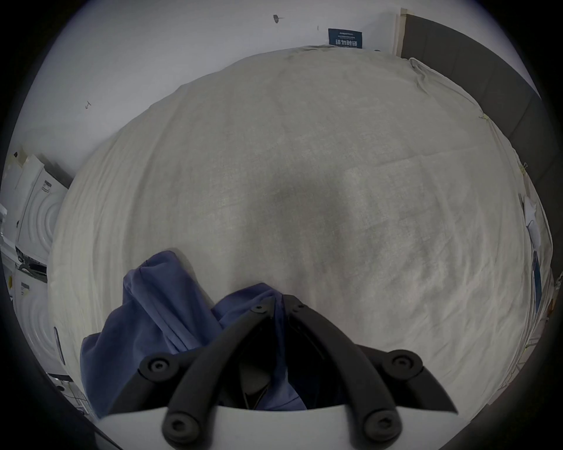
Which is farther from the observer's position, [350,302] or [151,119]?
[151,119]

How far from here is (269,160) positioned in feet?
0.544

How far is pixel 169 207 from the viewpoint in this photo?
16.3cm

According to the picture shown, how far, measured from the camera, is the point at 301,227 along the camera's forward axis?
135 millimetres

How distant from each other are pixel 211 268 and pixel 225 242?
0.026 m

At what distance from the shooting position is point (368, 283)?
0.111 metres

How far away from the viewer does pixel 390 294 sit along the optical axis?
0.344 ft

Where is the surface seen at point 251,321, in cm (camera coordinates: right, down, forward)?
(-1.5, 4.8, 7.3)

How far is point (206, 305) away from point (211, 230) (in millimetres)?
67

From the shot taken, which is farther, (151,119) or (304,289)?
(151,119)

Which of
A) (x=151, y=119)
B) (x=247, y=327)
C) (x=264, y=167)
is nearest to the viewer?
(x=247, y=327)

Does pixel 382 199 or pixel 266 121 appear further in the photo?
pixel 266 121

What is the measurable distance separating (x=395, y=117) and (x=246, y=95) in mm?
257

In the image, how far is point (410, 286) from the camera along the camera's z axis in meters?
0.104

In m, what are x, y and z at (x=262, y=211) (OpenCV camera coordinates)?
(-0.017, -0.012, 0.145)

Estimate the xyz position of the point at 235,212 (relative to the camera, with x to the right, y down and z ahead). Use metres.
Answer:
(-0.042, -0.012, 0.148)

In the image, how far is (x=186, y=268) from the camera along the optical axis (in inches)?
5.29

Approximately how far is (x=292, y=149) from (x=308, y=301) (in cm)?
14.8

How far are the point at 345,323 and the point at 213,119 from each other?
31.4 cm

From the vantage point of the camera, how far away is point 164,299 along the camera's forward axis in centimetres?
11.4

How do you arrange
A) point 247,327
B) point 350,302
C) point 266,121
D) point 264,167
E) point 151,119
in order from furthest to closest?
point 151,119, point 266,121, point 264,167, point 350,302, point 247,327

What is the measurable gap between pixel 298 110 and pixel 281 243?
0.188 m

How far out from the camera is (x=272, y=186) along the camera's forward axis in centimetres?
15.3
